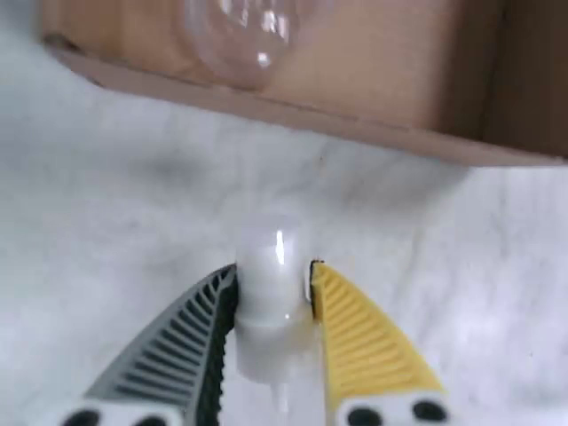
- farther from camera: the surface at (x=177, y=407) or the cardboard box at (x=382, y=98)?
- The cardboard box at (x=382, y=98).
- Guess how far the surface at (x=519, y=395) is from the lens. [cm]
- Approximately 18.5 centimetres.
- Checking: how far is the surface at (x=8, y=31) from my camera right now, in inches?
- Approximately 5.4 inches.
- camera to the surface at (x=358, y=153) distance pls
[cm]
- Approximately 16.8 centimetres.
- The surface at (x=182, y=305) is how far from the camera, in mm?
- Approximately 111 millimetres.
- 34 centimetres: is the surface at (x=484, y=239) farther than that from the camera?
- No.
